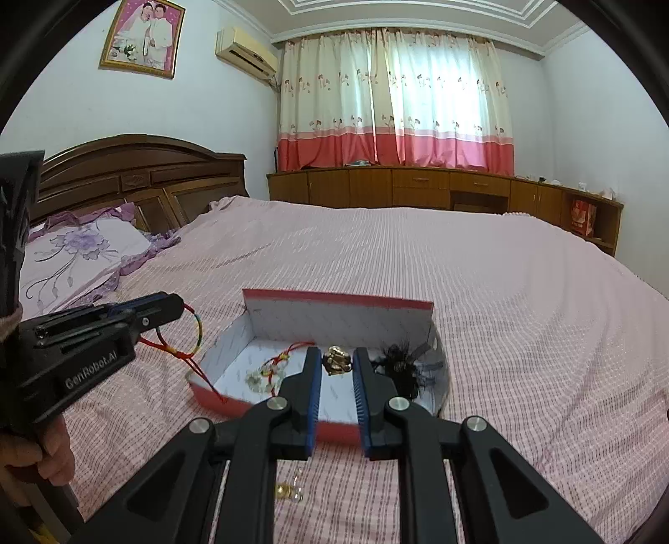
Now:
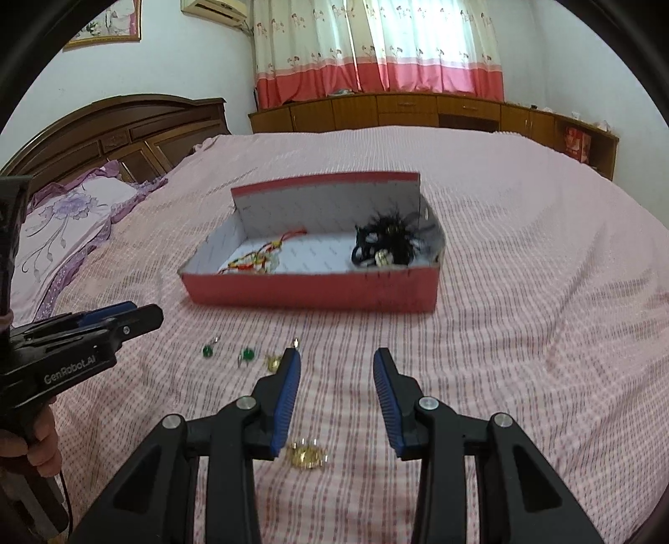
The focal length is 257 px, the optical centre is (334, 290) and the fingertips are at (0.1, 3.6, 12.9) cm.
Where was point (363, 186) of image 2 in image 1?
[376, 310]
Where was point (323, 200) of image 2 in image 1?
[334, 316]
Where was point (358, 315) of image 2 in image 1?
[358, 452]
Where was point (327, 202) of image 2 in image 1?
[338, 319]
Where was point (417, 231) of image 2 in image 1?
[424, 366]
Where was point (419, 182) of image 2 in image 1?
[431, 311]
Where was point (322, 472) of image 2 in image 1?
out of view
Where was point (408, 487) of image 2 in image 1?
out of view
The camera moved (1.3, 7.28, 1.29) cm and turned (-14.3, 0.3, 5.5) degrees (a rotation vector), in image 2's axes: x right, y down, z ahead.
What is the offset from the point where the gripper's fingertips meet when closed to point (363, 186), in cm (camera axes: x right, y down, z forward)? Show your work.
In image 1: (376, 310)
Lens distortion: too large to triangulate
Estimated depth ≈ 31.1 cm
Right of the camera ≈ 3.7 cm
Down from the camera ≈ -13.4 cm
Offset = (right, down, depth) - fingertips = (3.7, -13.4, 31.1) - (0.1, 3.6, 12.9) = (3.6, -17.0, 18.2) cm
Would the fingertips close on that exact spot? no
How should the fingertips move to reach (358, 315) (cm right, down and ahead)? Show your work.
In image 1: (358, 452)
Lens distortion: too large to triangulate
Estimated depth ≈ 22.8 cm
Right of the camera = (x - centre x) × depth / focal length = (358 - 334) × 22.8 / 257 = 2.1 cm
Down from the camera = (y - centre y) × depth / focal length = (315 - 290) × 22.8 / 257 = 2.2 cm
Offset = (right, down, depth) - fingertips = (2.1, 2.2, 22.8) - (0.1, 3.6, 12.9) = (2.0, -1.4, 9.9) cm
Would the fingertips close on that exact spot? no
